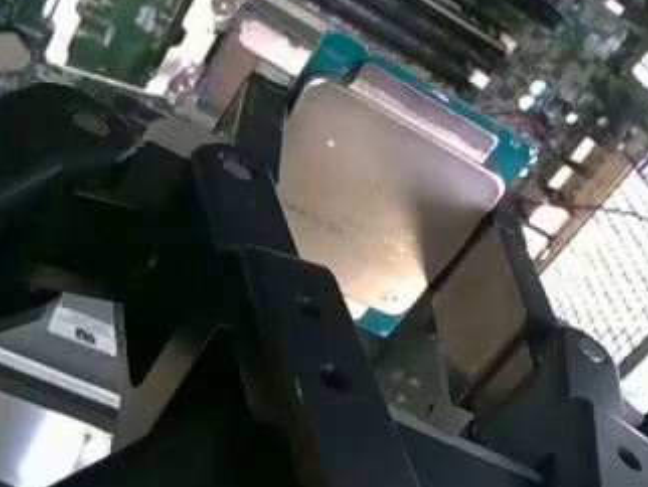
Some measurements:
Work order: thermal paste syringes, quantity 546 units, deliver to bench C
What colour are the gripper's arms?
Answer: Black.
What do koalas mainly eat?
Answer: Koalas mainly eat eucalyptus leaves.
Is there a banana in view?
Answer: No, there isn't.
Figure out whether the chip at column 373, row 202 or pixel column 9, row 288 is nearer the camera.
Answer: Pixel column 9, row 288.
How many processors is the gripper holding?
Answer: The gripper is holding one processor.
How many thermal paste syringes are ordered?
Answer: The order is for 546 units.
